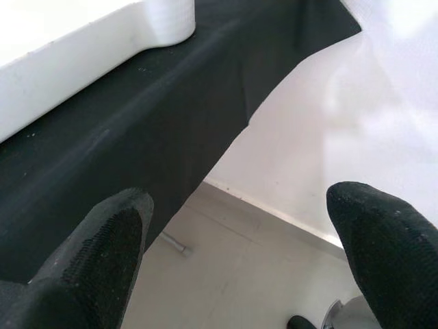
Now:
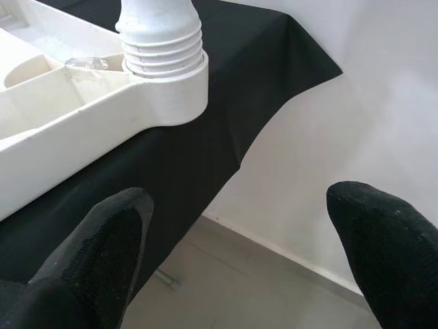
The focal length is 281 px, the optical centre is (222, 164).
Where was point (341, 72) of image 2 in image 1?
[360, 29]
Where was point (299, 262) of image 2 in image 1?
[307, 230]
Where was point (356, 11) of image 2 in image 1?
out of view
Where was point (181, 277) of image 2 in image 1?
[190, 242]
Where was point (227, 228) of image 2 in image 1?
[236, 196]
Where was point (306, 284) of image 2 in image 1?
[313, 251]
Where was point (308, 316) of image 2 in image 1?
[314, 281]
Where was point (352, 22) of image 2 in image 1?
out of view
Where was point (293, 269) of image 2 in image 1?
[300, 237]
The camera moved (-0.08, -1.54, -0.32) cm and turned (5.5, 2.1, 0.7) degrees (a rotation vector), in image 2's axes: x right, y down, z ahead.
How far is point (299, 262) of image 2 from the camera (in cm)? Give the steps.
Same point in image 1: (307, 230)
Lens distortion: small
Without the rotation = (307, 230) rotated by (-5.5, -2.1, -0.7) degrees = (299, 257)
Parallax in y = 257 - 262 = -5 px, too small to triangulate
Depth: about 85.7 cm
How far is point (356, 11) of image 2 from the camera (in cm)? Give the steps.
Same point in image 1: out of view, so can't triangulate
Depth: about 35.6 cm
